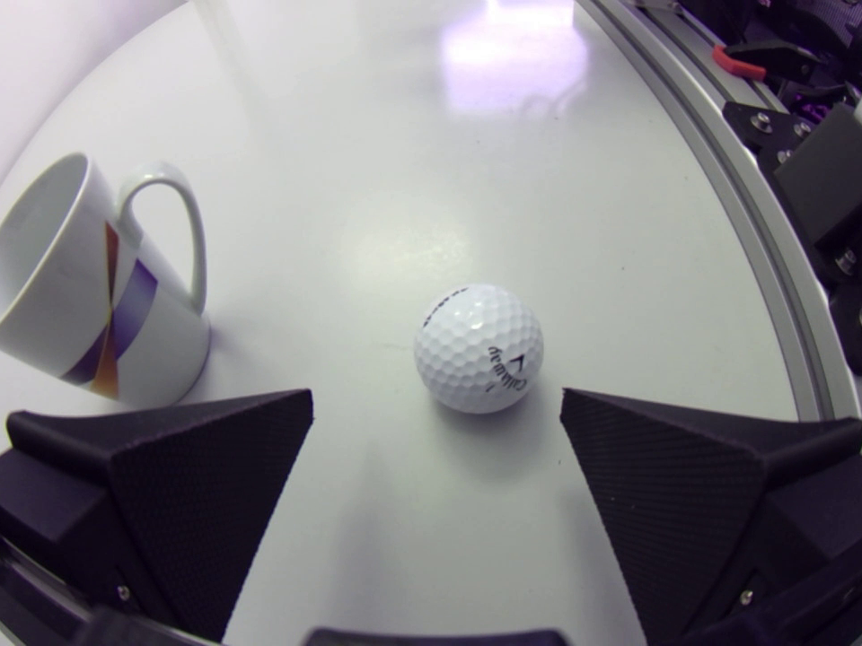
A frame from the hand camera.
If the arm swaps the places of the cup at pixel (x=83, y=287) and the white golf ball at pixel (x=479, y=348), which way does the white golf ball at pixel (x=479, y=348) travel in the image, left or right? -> left
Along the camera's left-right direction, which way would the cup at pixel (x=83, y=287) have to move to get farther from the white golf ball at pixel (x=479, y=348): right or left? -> left
